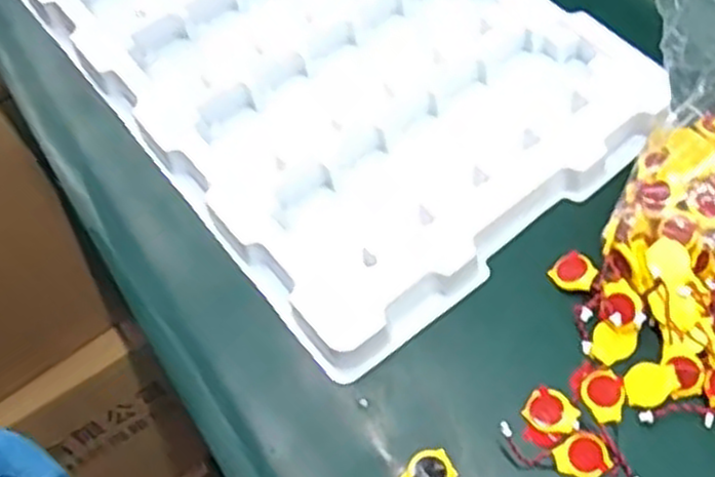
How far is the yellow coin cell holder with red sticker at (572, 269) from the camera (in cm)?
39.0
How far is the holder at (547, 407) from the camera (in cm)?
35.8
